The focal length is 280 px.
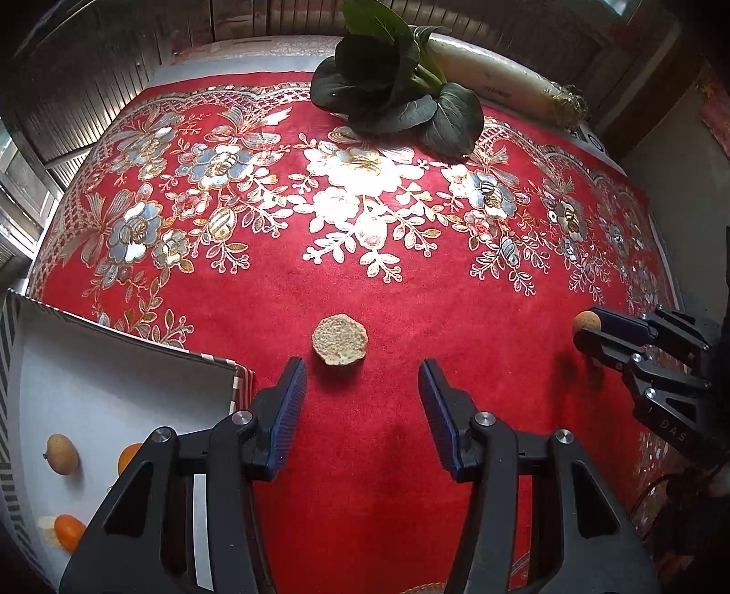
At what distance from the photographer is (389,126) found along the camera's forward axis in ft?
0.632

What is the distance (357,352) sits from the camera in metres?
0.133

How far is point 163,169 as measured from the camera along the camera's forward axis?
165mm

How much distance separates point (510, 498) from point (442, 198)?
193 millimetres

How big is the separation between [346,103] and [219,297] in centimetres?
19.5

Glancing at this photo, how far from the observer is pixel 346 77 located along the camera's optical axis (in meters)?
0.200

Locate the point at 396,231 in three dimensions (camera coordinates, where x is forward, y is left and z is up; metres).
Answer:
(0.177, -0.023, 0.043)

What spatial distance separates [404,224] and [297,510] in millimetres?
183

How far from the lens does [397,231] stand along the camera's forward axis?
0.177m

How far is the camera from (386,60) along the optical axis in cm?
17.1

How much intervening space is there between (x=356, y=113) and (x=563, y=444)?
0.847 feet

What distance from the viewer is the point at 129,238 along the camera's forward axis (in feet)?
0.471

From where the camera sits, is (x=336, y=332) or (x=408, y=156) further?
(x=408, y=156)

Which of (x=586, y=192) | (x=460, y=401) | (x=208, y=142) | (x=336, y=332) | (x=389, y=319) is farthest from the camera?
(x=586, y=192)

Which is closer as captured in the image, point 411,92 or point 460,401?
point 460,401

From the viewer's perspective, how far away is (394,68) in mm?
174

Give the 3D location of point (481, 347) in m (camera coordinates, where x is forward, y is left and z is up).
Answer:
(0.161, -0.074, -0.030)

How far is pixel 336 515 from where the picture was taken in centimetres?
11.6

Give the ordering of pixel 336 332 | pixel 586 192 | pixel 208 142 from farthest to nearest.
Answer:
1. pixel 586 192
2. pixel 208 142
3. pixel 336 332

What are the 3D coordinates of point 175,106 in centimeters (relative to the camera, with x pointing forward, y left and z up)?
(19.2, 19.4, 19.9)

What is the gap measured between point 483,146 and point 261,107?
214 millimetres

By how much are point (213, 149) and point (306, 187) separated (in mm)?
91
